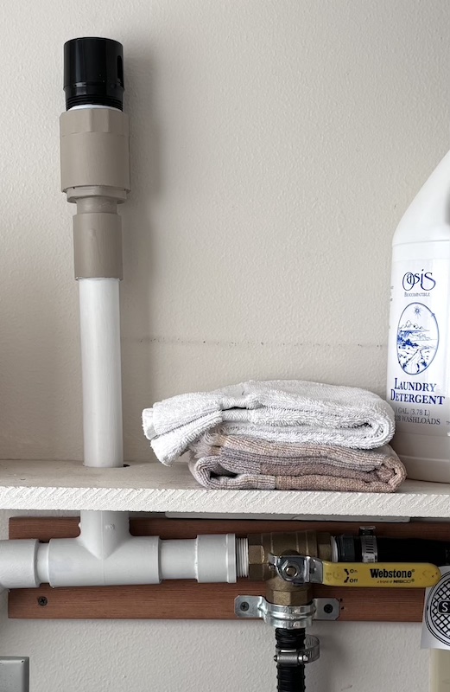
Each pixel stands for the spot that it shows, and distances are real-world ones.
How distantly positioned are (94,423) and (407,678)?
1.70ft

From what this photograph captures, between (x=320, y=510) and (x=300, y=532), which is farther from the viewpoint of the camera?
(x=300, y=532)

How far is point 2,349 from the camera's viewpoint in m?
0.93

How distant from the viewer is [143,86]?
913mm

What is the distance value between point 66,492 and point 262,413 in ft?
0.71

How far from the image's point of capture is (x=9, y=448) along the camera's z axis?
3.07 feet

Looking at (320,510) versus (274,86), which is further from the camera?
(274,86)

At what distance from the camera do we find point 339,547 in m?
0.86

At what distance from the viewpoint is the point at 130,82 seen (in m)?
0.91

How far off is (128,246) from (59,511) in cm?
35

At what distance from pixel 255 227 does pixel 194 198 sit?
0.28 feet

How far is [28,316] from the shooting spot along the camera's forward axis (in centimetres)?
93

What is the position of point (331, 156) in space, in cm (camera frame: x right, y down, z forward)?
(13, -23, 91)

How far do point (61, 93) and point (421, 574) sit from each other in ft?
2.34

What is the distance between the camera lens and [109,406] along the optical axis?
0.86 m

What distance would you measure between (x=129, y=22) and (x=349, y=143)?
1.02ft

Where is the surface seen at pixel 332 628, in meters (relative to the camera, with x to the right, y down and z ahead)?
(0.14, 0.36, 0.94)

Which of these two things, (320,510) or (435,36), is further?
(435,36)

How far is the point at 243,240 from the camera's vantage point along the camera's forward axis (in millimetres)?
919

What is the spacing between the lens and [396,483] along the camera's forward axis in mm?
726

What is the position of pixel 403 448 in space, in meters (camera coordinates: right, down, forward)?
(0.20, 0.11, 0.80)
